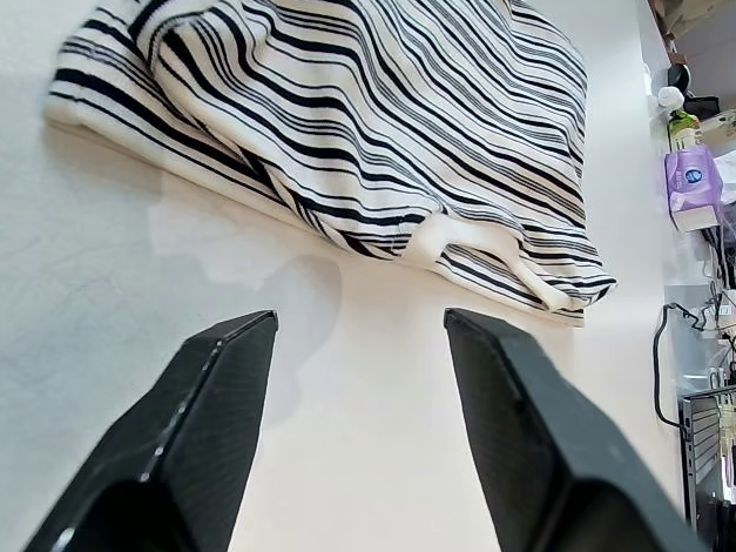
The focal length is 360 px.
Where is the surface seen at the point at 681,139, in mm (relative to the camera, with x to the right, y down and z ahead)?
(578, -251, 670)

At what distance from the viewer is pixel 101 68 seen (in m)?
0.102

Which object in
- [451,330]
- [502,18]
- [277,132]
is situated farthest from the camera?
[502,18]

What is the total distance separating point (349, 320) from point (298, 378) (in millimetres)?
32

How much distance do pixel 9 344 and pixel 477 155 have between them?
224 mm

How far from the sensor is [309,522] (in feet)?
0.404

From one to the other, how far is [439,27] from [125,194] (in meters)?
0.197

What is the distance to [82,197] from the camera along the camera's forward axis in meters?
0.100

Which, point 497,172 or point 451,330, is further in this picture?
point 497,172

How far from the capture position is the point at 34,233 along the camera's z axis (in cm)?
9.2

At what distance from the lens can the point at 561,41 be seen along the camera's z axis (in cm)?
29.3

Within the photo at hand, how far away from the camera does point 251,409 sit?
0.084 meters

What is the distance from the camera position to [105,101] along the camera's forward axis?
10.2 cm

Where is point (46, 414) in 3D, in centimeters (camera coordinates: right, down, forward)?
(-8.0, 3.4, 8.6)

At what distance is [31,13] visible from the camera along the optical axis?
9.7cm

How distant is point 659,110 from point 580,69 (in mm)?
446

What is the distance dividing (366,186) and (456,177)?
0.243ft

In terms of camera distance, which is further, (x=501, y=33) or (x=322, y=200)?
(x=501, y=33)

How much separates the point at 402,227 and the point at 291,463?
10.4 cm

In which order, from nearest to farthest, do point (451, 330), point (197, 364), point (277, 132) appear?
point (197, 364) < point (451, 330) < point (277, 132)

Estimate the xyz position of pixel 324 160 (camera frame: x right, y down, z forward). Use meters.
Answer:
(-0.017, -0.045, 0.141)

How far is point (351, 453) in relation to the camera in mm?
139

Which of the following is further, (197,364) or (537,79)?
(537,79)
